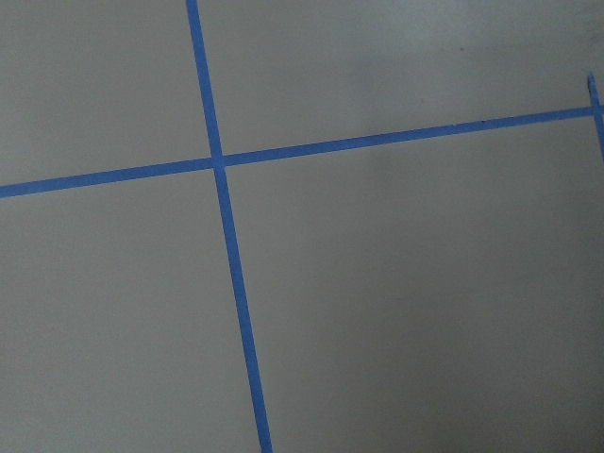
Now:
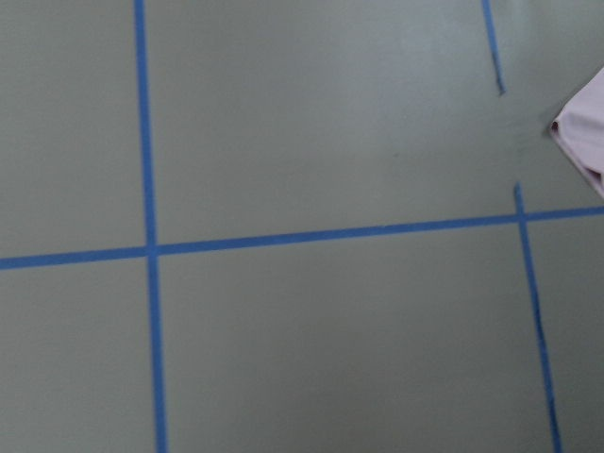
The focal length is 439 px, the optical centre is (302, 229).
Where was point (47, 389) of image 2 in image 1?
[128, 306]
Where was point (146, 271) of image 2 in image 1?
[214, 183]
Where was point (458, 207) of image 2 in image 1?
[530, 101]
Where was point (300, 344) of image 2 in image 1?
[376, 251]
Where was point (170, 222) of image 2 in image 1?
[233, 131]
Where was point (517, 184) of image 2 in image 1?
[591, 74]
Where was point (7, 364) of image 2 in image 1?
[85, 283]
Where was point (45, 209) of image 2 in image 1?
[105, 123]
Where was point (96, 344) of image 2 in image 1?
[172, 260]
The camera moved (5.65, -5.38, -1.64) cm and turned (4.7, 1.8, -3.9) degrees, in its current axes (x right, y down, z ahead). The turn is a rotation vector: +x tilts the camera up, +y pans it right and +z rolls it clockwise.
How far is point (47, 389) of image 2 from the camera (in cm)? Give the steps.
Match in image 1: (128, 306)
Lens distortion: small
Without the rotation = (128, 306) rotated by (-4.7, -1.8, 3.9) degrees = (102, 332)
Parallax in y = 332 - 389 = -57 px
Pixels from centre = 332 - 229 = 103 px
Depth = (focal length * move down - pixels from centre * move ahead) / parallax = (439 * (-5.38) - 103 * (-1.64)) / (-57) = (-2361.82 - (-168.92)) / (-57) = -2192.9 / (-57) = 38.5 cm
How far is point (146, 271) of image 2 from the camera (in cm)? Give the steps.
Match in image 1: (214, 183)
Lens distortion: small
Without the rotation = (214, 183) rotated by (-4.7, -1.8, 3.9) degrees = (202, 213)
Parallax in y = 213 - 271 = -58 px
Pixels from centre = 213 - 229 = -16 px
Depth = (focal length * move down - pixels from centre * move ahead) / parallax = (439 * (-5.38) - (-16) * (-1.64)) / (-58) = (-2361.82 - 26.24) / (-58) = -2388.06 / (-58) = 41.2 cm
